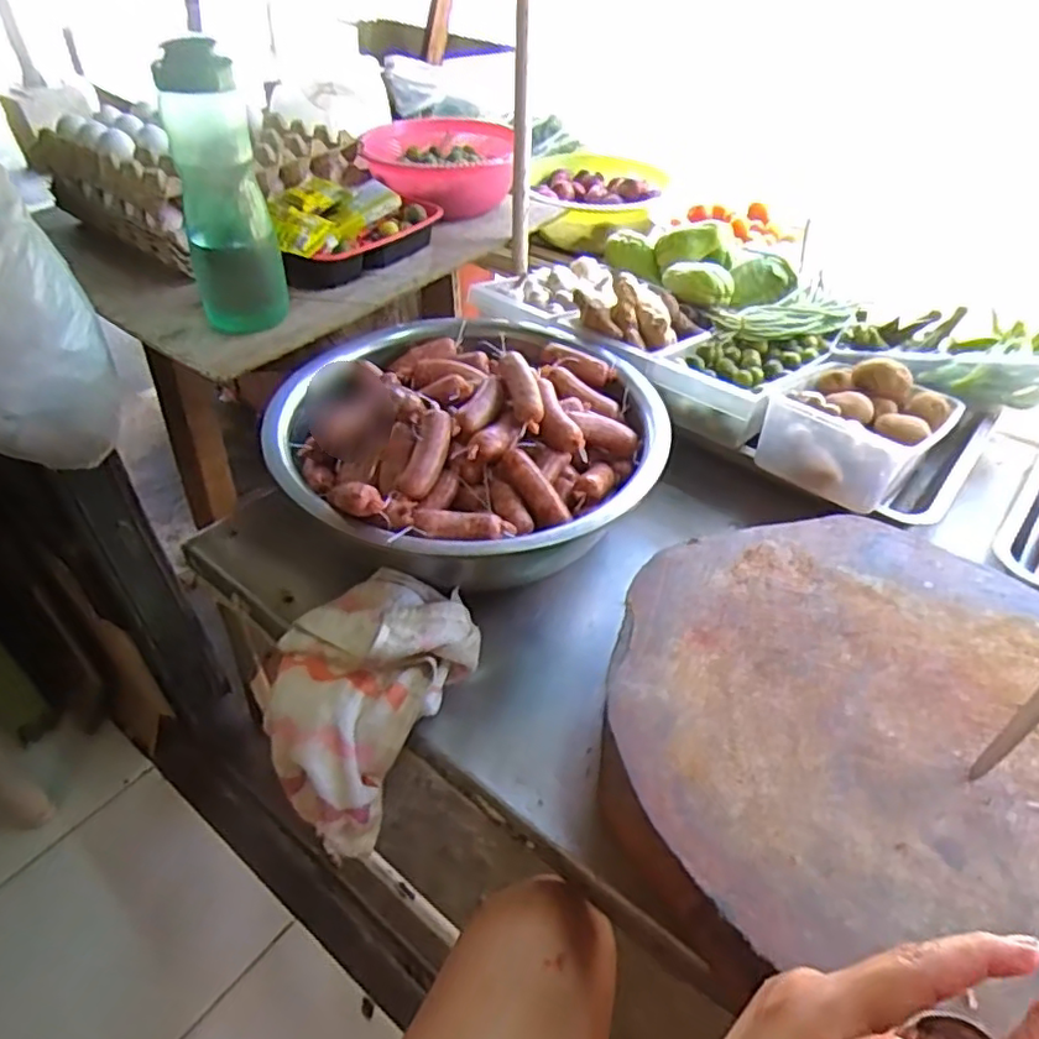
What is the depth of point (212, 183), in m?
0.666
